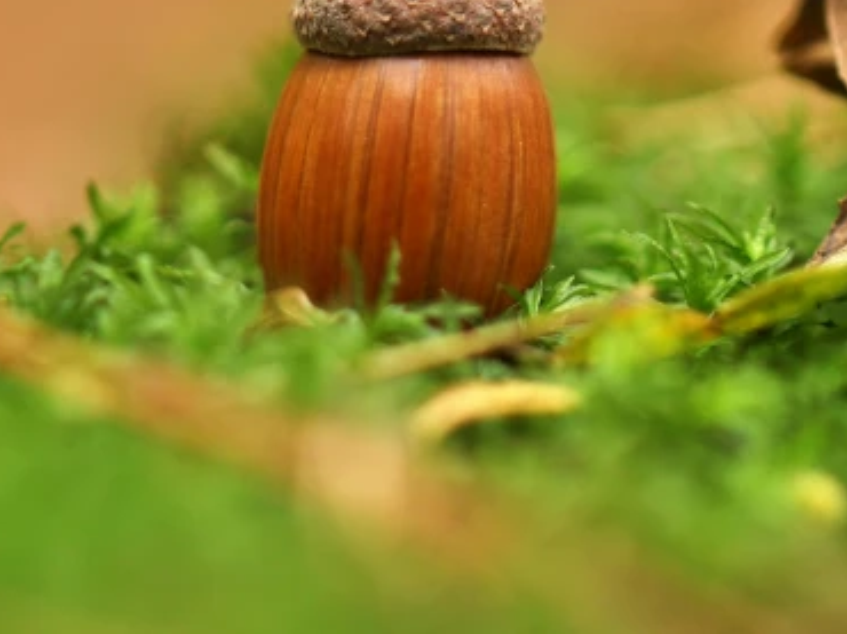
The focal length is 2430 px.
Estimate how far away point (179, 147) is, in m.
0.21
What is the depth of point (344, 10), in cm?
15.5
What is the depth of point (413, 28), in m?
0.15
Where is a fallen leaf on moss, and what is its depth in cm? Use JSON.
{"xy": [486, 406], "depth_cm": 12.5}
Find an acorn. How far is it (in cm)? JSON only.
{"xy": [417, 108], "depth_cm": 15.1}
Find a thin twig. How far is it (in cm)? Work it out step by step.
Position in the image: (493, 337)
Edges: (360, 374), (651, 294)
Size in the image = sqrt((651 - 360)**2 + (374 - 294)**2) = 302 px
True size ~ 1.6 cm
Distance from the camera = focal length * true size / size in the image = 2430 * 1.6 / 302 = 12.9 cm
